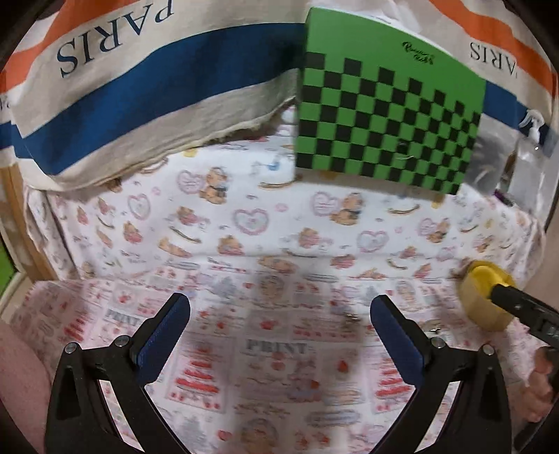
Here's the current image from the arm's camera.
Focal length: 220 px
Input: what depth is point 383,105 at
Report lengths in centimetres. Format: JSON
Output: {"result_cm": 12.5}
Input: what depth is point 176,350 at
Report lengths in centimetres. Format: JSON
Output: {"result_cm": 16.3}
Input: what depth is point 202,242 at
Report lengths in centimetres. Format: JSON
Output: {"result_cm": 23.6}
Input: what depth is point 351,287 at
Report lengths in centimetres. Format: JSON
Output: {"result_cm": 24.4}
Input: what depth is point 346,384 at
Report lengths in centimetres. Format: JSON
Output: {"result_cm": 14.5}
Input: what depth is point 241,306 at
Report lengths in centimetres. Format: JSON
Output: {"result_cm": 21.3}
